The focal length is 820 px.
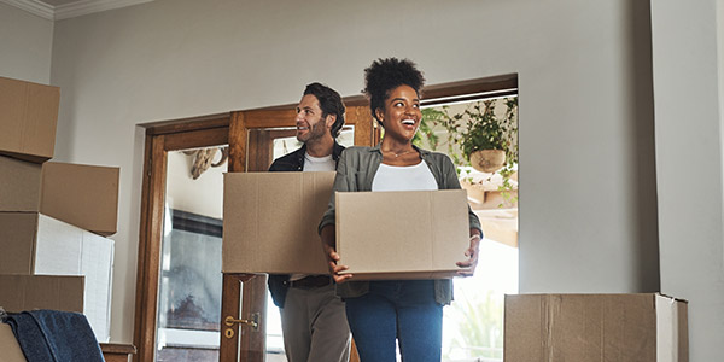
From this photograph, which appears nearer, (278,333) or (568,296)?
(568,296)

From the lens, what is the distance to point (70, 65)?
4566 mm

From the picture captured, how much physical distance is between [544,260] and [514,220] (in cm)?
396

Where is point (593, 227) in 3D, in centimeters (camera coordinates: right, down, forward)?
(88, 18, 310)

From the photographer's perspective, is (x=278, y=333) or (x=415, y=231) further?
(x=278, y=333)

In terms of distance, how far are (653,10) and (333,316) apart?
1.64 meters

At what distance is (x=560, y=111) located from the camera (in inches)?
127

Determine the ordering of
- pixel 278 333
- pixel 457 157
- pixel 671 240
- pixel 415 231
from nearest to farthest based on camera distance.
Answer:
1. pixel 415 231
2. pixel 671 240
3. pixel 278 333
4. pixel 457 157

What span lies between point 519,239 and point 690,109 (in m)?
0.80

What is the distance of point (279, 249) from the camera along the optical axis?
256 centimetres

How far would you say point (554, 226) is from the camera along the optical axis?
3.17m

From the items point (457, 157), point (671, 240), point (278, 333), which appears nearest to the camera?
point (671, 240)

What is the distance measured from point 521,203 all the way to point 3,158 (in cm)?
189

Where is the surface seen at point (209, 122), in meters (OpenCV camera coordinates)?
(-0.78, -0.30, 4.14)

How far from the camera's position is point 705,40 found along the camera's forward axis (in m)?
2.91

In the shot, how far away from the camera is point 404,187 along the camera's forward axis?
244 cm

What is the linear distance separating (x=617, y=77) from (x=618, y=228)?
0.58m

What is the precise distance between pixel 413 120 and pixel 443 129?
9.30 feet

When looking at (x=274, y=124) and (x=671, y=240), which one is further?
(x=274, y=124)

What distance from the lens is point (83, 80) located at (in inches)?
177

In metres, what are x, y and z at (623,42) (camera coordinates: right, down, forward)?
(1.01, -0.53, 3.16)

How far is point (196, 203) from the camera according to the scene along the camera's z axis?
4172mm

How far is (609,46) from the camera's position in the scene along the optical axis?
3.18 m
